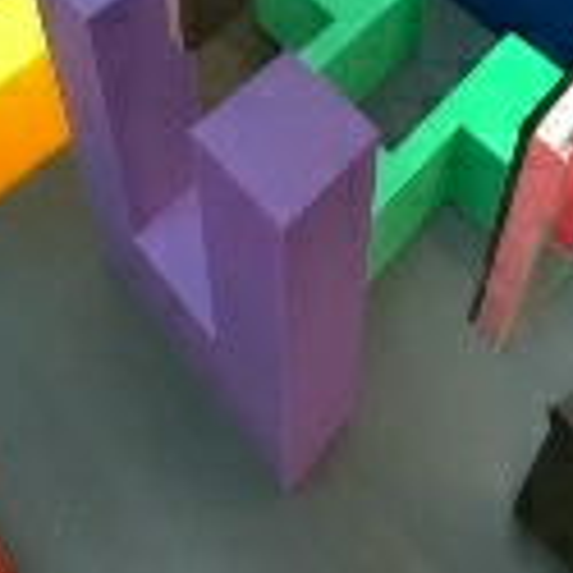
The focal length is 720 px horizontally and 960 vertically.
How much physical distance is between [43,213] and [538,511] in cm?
19.5

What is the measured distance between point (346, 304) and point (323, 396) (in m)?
0.028

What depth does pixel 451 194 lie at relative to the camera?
276 millimetres

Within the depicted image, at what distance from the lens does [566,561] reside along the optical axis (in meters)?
0.213

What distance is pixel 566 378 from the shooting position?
24.4cm

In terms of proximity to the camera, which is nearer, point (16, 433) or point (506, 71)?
point (16, 433)

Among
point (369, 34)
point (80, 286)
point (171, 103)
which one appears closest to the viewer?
point (171, 103)

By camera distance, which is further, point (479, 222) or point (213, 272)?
point (479, 222)

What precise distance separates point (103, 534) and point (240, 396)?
0.176 ft

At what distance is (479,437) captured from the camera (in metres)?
0.234

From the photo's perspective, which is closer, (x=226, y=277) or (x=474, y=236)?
(x=226, y=277)

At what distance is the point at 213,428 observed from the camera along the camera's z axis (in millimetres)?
237

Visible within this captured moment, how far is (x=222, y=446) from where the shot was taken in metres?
0.234

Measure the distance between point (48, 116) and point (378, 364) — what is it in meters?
0.147

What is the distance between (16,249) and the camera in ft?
0.887

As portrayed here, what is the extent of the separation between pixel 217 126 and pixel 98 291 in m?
0.119

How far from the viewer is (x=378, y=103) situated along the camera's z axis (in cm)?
30.3

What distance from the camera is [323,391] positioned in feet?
0.673

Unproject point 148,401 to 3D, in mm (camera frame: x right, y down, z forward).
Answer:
(-46, 29, 241)

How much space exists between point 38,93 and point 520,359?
19.1 centimetres

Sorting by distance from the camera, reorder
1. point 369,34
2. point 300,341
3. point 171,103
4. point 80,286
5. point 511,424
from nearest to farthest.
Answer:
point 300,341, point 171,103, point 511,424, point 80,286, point 369,34

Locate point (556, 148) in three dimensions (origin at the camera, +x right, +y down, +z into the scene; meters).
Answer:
(0.041, -0.016, 0.108)

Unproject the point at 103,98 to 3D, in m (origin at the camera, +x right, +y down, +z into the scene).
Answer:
(-0.049, -0.038, 0.192)
